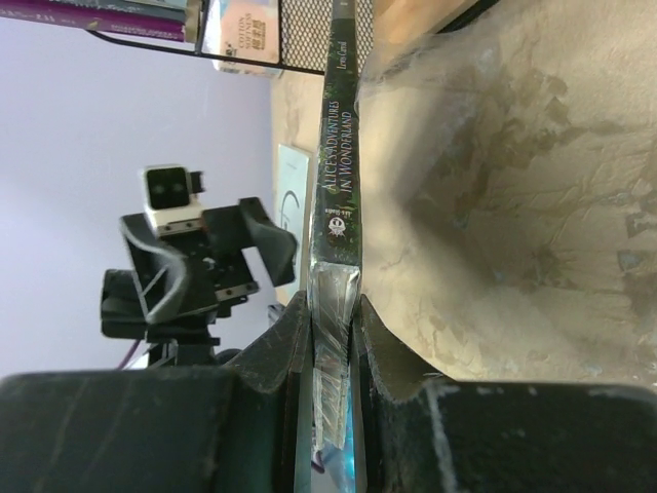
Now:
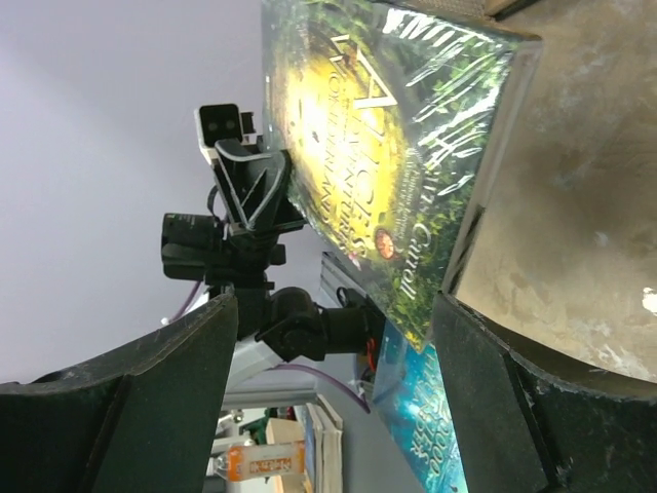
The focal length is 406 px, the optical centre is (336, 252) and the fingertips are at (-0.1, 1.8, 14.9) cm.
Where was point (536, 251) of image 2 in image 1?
[447, 292]
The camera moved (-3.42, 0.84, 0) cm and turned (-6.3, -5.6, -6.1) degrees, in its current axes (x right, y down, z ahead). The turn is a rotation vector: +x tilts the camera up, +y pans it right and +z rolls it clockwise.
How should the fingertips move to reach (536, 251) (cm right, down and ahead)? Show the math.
Match in image 1: (447, 292)
Lens distortion: small
Without the rotation = (447, 292) rotated by (6.3, 5.6, 6.1) degrees = (487, 262)
Shift in x = 487 − 536 = -49 px
Pixels from centre = 487 − 336 = 151 px
Depth = (focal length × move right − pixels from centre × move ahead) / shift = (406 × (-3.42) − 151 × 0) / (-49) = (-1388.52 − 0) / (-49) = -1388.52 / (-49) = 28.3 cm
Right of the camera = (x − centre x) × depth / focal length = (536 − 336) × 28.3 / 406 = 13.9 cm
Down from the camera = (y − centre y) × depth / focal length = (251 − 252) × 28.3 / 406 = -0.1 cm
From the fingertips = (right, down, depth) − fingertips = (13.9, -0.1, 28.3) − (-0.1, 1.8, 14.9) = (14.0, -1.9, 13.4) cm
Would the fingertips close on that exact spot? no
